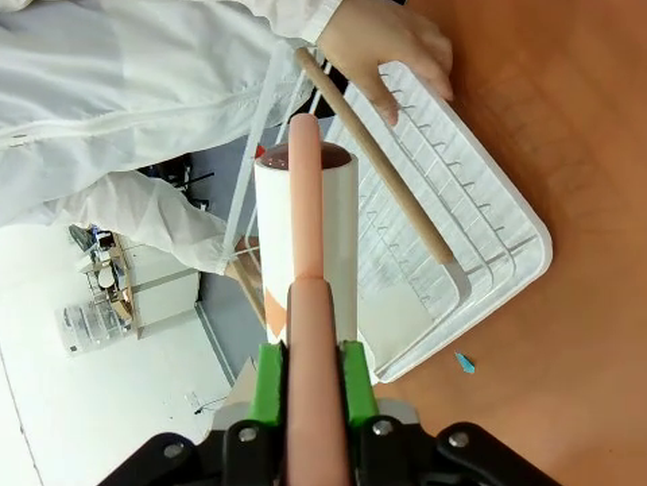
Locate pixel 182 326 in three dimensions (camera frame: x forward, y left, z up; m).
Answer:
(5.183, 1.556, -0.911)

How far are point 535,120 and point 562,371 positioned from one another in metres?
0.26

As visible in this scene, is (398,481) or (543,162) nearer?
(398,481)

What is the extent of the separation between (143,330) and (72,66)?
4891 millimetres

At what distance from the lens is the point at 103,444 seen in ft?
13.44

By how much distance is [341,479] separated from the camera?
100 mm

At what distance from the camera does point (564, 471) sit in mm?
473

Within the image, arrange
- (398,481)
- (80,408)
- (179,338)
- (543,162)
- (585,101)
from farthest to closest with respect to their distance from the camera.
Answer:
(179,338)
(80,408)
(543,162)
(585,101)
(398,481)

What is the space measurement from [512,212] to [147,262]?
4396 mm

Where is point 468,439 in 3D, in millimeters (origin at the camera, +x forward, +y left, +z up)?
(98, -32, -43)

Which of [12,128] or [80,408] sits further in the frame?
[80,408]

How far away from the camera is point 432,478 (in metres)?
0.10

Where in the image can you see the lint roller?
[309,222]

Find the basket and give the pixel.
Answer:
(471,211)

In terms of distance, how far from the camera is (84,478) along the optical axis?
12.545ft

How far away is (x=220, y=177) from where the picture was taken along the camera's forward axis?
382.4 cm

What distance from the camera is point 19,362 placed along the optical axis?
4.13 meters

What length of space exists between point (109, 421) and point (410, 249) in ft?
15.12

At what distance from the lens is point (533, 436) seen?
0.51m
